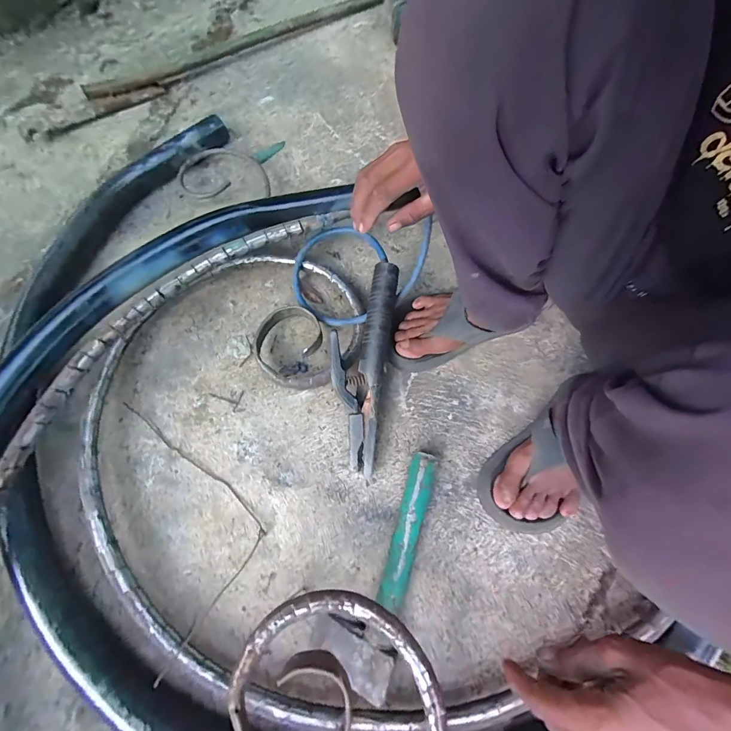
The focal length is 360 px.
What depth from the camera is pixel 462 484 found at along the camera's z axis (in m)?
0.482

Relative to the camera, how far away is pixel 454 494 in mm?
477

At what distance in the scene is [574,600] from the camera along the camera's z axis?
0.438 meters

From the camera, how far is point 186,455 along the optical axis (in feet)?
1.579

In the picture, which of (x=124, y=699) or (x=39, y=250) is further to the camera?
(x=39, y=250)

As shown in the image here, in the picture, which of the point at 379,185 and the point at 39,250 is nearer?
the point at 379,185

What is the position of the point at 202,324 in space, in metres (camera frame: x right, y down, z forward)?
(-0.247, -0.062, 0.546)

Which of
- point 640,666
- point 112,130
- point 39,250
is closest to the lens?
point 640,666

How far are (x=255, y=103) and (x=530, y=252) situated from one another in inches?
27.24

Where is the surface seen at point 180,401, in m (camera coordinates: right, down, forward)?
(-0.259, 0.050, 0.505)

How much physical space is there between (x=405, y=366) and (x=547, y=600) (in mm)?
335

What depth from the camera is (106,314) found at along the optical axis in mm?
460

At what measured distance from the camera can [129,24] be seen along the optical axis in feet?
2.484

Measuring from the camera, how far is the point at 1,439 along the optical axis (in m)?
0.420

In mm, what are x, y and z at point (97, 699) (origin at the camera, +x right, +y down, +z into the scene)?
(-261, 325, 351)

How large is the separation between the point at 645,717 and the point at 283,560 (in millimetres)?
352

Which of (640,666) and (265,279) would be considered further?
(265,279)

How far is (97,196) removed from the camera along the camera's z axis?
55.3 cm

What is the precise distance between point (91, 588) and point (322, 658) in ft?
0.949

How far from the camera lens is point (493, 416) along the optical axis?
20.22 inches

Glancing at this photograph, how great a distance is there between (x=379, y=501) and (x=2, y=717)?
466 mm

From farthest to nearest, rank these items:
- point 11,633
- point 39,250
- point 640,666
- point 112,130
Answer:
point 112,130, point 39,250, point 11,633, point 640,666

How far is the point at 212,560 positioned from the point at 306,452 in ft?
0.551
